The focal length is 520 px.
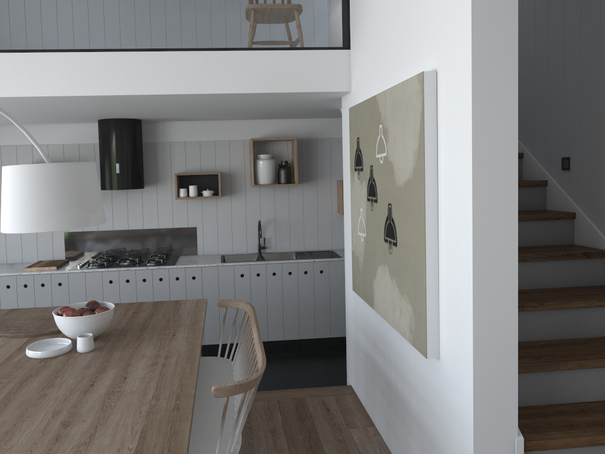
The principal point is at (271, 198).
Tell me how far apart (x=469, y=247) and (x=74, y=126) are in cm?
444

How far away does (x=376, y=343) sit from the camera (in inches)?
126

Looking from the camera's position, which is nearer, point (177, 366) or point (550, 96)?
point (177, 366)

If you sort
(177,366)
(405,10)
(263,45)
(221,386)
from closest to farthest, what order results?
(221,386)
(177,366)
(405,10)
(263,45)

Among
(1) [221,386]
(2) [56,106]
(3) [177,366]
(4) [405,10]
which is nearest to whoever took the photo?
(1) [221,386]

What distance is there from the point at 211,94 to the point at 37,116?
1.90 meters

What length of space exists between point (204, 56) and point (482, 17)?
207cm

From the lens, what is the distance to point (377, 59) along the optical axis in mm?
2989

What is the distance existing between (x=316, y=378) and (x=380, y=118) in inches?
99.9

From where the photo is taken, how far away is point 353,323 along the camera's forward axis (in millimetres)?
3771

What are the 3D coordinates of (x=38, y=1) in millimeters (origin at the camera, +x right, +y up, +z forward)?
(-1562, 1313, 3472)

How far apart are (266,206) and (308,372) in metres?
1.78

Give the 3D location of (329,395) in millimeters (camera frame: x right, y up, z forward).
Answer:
(417, -1406, 3743)

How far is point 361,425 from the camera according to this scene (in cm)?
329

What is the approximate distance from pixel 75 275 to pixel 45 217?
282 centimetres

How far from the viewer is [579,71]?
3.07 meters

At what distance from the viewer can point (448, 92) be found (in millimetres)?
2070

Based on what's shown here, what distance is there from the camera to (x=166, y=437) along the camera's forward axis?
174cm

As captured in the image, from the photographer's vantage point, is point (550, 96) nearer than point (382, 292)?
No

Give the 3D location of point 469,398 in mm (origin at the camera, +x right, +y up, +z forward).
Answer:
(748, -753, 1975)

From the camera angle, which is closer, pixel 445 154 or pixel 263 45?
pixel 445 154

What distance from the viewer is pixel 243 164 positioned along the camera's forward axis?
5.48 meters

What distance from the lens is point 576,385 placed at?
7.55ft
